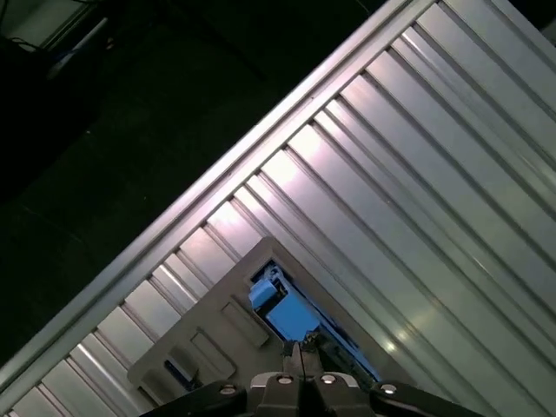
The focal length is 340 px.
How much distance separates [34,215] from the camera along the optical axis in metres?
1.147

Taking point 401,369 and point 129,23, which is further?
point 129,23

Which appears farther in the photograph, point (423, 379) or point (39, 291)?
point (39, 291)

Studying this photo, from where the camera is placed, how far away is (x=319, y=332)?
0.210 metres

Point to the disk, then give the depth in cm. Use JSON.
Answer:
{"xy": [284, 314], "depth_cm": 20.5}

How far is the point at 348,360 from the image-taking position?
0.691 feet

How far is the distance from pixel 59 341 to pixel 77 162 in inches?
38.29

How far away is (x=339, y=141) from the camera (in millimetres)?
370

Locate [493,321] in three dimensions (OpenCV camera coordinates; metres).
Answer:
(0.230, 0.117, 0.363)

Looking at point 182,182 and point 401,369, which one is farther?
point 182,182

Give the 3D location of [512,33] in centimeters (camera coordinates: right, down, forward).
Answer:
(25.7, -19.7, 37.4)

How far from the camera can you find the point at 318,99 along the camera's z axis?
1.218ft

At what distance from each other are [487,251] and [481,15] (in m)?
0.260

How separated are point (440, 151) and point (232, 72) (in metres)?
0.970

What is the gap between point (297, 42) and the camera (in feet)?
3.898

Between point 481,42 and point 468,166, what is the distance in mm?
139

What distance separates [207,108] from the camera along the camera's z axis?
46.15 inches

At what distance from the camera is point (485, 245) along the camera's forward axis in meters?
0.367
